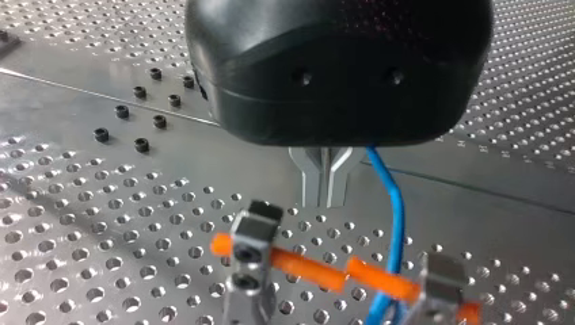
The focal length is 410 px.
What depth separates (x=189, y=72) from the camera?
382 millimetres

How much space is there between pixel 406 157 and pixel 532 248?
0.366 feet

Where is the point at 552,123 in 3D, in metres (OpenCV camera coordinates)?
(0.262, -0.048, 0.415)

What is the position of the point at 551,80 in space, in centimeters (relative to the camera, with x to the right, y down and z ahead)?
(30.4, -10.7, 48.3)

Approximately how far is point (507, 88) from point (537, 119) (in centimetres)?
5.5

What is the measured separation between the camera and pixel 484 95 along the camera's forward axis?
435 mm

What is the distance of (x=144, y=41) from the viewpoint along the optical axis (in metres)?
0.408

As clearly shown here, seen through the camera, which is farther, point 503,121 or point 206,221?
point 503,121

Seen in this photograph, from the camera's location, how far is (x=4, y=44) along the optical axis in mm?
363

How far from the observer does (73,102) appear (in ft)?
1.073

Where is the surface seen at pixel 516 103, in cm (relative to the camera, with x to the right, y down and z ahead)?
(23.5, -7.1, 43.3)

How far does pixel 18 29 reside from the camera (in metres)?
0.390

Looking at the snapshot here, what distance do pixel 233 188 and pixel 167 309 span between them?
0.095 meters

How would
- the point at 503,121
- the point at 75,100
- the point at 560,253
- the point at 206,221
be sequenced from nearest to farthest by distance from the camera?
1. the point at 206,221
2. the point at 560,253
3. the point at 75,100
4. the point at 503,121

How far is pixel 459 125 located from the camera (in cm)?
38.7

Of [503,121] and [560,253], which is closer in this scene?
[560,253]

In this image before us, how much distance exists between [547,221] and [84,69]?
39.7cm

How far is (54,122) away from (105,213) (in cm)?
10.0

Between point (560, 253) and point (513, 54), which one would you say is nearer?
point (560, 253)

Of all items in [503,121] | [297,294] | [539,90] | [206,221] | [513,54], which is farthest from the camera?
[513,54]

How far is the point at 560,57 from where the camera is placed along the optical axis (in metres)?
0.533

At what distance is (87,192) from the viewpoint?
0.267 metres

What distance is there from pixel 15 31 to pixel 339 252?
1.190 ft
